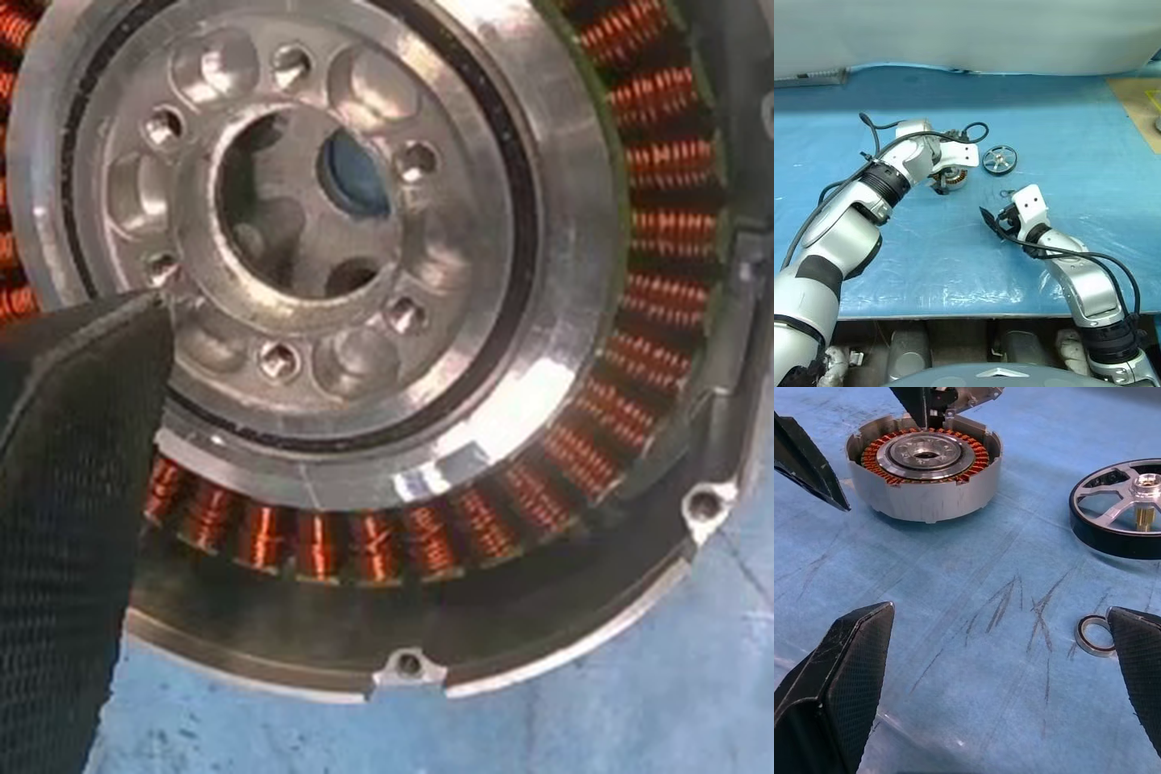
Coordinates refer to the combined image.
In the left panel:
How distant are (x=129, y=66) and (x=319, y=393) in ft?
0.128

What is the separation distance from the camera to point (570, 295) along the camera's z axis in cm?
11.8

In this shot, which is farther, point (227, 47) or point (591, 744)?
point (591, 744)

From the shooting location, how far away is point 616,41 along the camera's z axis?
0.364ft

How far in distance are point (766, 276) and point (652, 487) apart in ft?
0.087

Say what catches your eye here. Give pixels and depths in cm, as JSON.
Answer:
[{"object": "motor housing", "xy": [323, 154], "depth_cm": 12.6}]

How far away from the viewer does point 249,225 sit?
0.129 m

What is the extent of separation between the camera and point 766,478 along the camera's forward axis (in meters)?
0.142

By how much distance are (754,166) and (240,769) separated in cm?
11.5

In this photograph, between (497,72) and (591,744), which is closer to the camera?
(497,72)

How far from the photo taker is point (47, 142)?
0.129 m

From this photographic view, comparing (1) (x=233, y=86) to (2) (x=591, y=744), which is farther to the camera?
(2) (x=591, y=744)

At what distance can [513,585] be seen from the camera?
135 mm

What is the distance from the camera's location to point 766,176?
4.49 inches

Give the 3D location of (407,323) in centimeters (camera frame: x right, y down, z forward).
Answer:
(0.2, -0.7, 12.3)

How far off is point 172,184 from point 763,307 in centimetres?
6.1

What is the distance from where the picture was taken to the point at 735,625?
15.0cm

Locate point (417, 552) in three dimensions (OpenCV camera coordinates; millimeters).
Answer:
(3, 18, 135)
